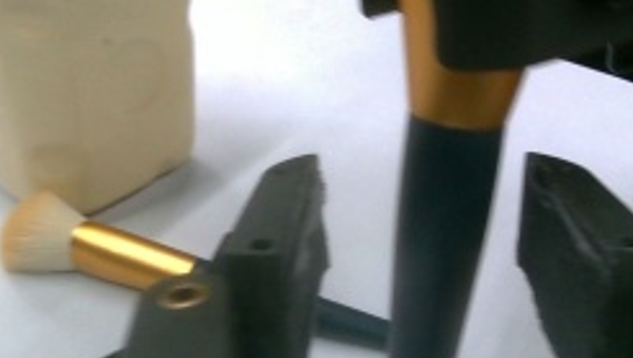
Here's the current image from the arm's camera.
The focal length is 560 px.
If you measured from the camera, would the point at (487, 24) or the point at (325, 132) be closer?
the point at (487, 24)
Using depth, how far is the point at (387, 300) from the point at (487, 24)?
Looks like 17.5 centimetres.
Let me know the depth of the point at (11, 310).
About 21.1 centimetres from the camera.
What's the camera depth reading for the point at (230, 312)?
Looks like 7.1 centimetres.
